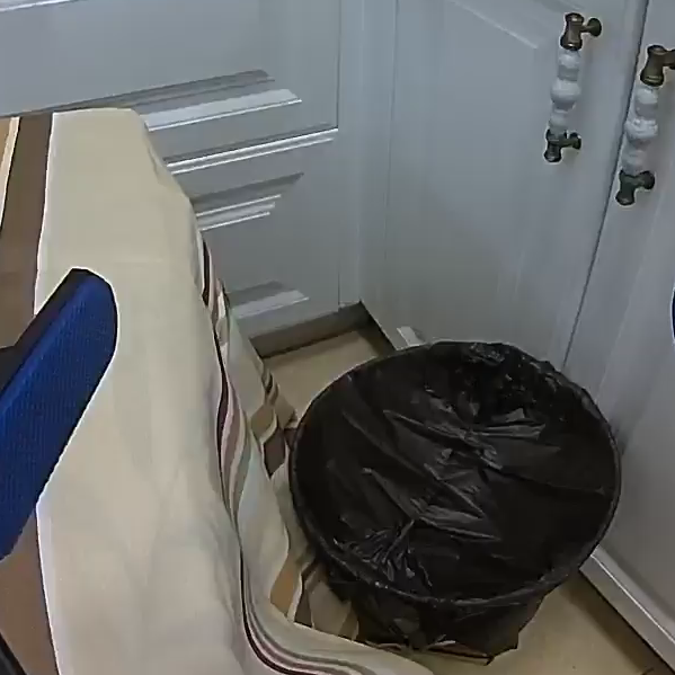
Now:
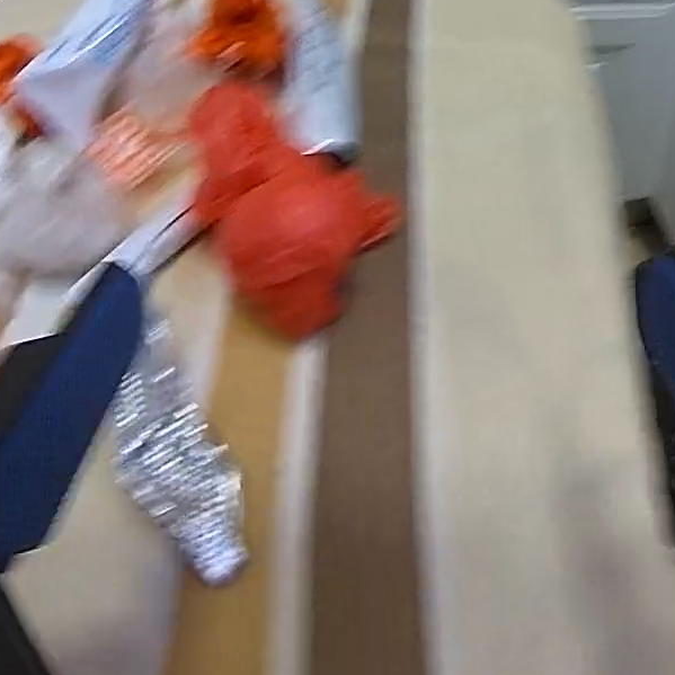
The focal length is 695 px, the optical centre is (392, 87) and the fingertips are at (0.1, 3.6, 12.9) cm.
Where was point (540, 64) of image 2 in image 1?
[142, 270]
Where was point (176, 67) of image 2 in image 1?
out of view
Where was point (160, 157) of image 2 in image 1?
out of view
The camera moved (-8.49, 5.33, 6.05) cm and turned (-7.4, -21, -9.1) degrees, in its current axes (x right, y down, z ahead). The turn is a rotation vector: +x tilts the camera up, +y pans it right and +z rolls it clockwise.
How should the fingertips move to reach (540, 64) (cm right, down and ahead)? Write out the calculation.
In image 1: (142, 270)
Lens distortion: too large to triangulate
Depth ≈ 34.1 cm
Right of the camera = (x − centre x) × depth ÷ focal length = (540 − 392) × 34.1 ÷ 695 = 7.3 cm
Down from the camera = (y − centre y) × depth ÷ focal length = (64 − 87) × 34.1 ÷ 695 = -1.1 cm
Offset = (right, down, depth) − fingertips = (7.3, -1.1, 34.1) − (0.1, 3.6, 12.9) = (7.2, -4.7, 21.2) cm
Would closing now pinch that exact spot? no
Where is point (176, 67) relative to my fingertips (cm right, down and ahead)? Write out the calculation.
In image 1: out of view, so can't triangulate
Depth ≈ 26.4 cm
Right of the camera ≈ -8.5 cm
Down from the camera ≈ -0.8 cm
Offset = (right, down, depth) − fingertips = (-8.5, -0.8, 26.4) − (0.1, 3.6, 12.9) = (-8.6, -4.4, 13.5) cm
Would closing now pinch that exact spot? no
